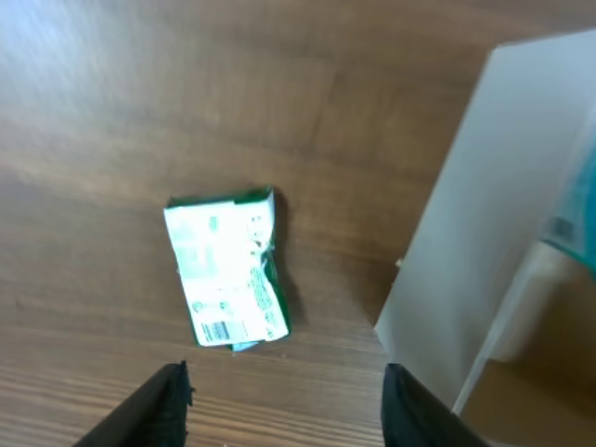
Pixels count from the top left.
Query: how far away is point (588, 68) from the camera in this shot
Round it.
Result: around 18 cm
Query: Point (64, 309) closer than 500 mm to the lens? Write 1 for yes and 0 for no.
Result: 1
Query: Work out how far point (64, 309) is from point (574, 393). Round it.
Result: around 34 cm
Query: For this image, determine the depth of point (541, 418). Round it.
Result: around 26 cm
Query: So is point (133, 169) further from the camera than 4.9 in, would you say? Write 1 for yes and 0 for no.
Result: 1
